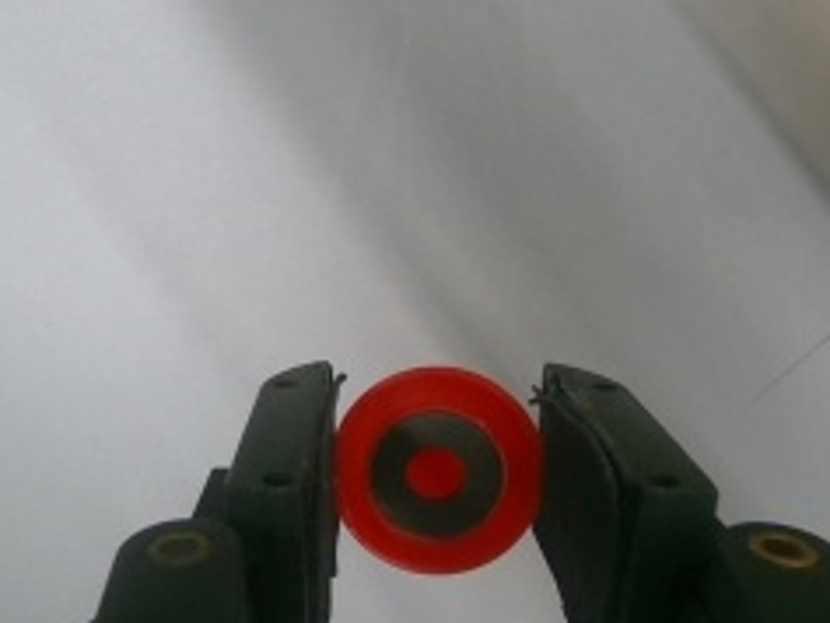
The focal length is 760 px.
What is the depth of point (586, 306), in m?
0.198
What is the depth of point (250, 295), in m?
0.202
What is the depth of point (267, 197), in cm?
20.3
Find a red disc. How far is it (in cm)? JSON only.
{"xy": [418, 393], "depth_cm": 8.6}
